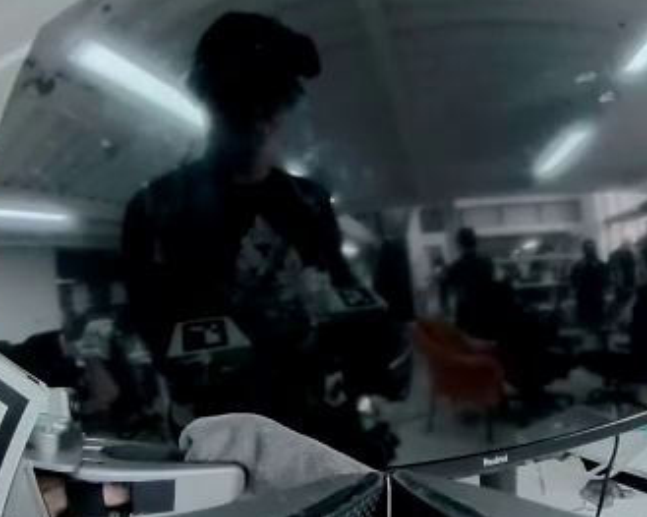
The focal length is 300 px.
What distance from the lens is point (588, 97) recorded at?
22.7cm

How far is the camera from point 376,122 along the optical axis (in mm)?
245

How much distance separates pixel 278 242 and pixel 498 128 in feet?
0.697

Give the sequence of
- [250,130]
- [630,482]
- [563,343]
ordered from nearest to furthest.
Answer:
[563,343]
[250,130]
[630,482]

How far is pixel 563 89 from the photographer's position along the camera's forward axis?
0.762 feet

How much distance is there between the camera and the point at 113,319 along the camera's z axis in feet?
0.804

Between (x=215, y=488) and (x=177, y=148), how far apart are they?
0.866 feet

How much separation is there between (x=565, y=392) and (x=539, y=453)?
2.28 inches

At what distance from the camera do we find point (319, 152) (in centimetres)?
24.5

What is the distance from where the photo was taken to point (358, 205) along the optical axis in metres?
0.232

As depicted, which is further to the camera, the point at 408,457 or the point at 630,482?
the point at 630,482

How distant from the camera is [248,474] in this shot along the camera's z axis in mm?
152

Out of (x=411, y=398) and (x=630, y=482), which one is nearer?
(x=411, y=398)

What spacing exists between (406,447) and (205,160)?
0.290m

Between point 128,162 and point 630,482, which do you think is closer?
point 128,162

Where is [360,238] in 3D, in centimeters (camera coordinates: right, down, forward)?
(2.8, -1.5, 22.7)

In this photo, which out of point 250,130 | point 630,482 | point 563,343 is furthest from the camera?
point 630,482

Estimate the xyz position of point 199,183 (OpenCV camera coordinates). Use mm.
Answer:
(-104, -64, 253)

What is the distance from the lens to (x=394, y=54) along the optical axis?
255 millimetres

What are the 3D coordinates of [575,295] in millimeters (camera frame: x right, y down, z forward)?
(209, 22, 193)

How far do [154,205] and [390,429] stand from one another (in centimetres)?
27.1

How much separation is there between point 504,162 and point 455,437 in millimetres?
237

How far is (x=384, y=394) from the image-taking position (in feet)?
0.672
